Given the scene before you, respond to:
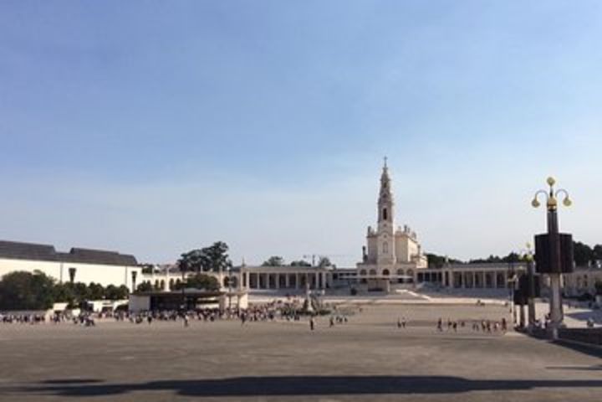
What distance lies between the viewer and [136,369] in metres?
23.9

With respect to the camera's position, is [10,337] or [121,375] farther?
[10,337]

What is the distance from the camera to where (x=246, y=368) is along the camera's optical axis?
24.2 m

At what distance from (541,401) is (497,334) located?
3329cm

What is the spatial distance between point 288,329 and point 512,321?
82.1 feet

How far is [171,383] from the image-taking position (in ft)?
65.9

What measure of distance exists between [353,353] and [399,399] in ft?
44.9

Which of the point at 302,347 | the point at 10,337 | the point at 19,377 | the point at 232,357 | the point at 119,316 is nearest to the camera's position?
the point at 19,377

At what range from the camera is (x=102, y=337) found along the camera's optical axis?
43906mm

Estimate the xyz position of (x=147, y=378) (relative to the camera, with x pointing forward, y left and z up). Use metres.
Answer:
(21.23, 4.50, -5.21)

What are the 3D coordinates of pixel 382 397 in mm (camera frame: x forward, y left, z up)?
(17359, -1953, -4698)

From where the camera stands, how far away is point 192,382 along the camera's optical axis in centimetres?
2052

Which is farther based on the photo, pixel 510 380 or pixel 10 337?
pixel 10 337

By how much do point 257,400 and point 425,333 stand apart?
3317 cm

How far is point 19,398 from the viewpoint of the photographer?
17.5 metres

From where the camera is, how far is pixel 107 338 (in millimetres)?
42031

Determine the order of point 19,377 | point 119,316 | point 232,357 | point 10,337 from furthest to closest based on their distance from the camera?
point 119,316, point 10,337, point 232,357, point 19,377

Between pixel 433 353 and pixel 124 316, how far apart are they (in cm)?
5257

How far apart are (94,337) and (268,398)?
29.3 metres

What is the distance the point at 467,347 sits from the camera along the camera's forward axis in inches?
1362

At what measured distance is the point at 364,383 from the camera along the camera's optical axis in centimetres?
1991

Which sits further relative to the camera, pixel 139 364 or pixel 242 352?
pixel 242 352

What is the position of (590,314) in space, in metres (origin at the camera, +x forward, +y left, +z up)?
(75.56, -30.22, -11.82)
